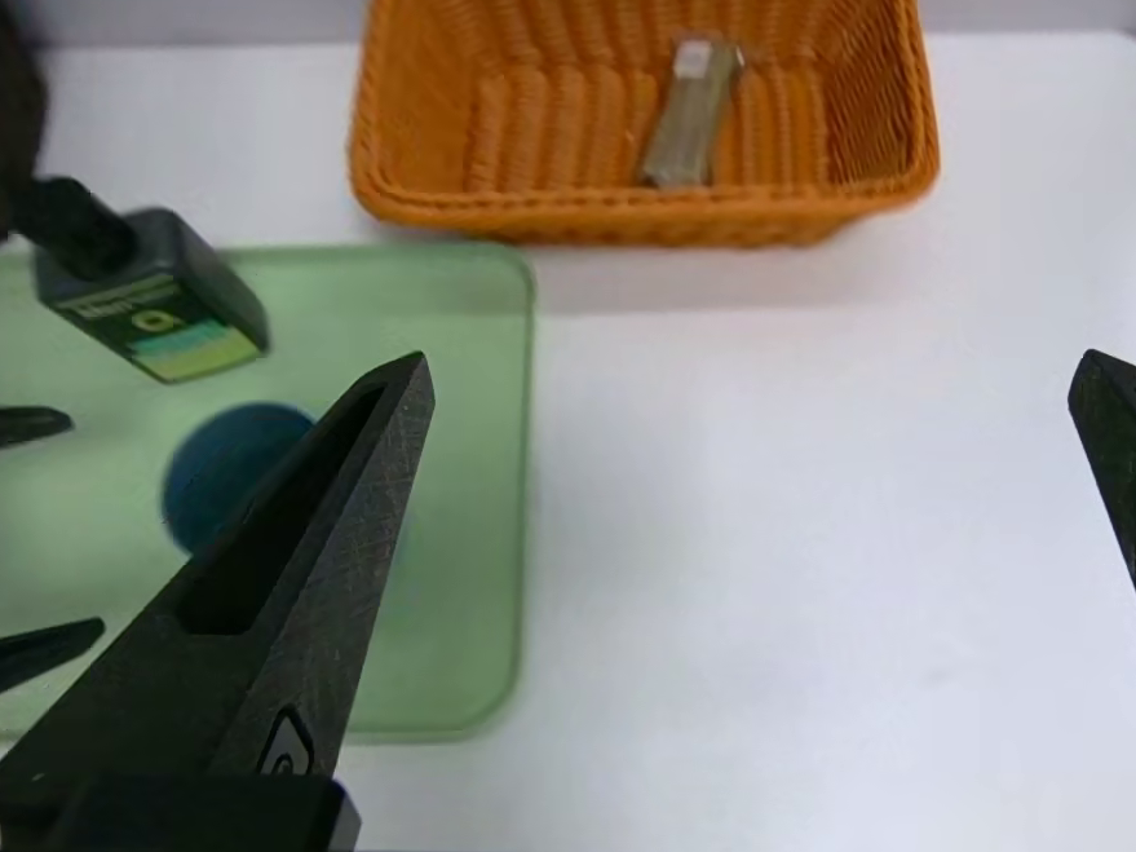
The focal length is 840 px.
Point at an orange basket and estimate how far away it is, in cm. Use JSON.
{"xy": [522, 32], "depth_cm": 52.1}
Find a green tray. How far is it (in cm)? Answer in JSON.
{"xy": [5, 543], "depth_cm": 43.2}
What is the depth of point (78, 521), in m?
0.436
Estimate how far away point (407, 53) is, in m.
0.467
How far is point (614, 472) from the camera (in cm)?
44.9
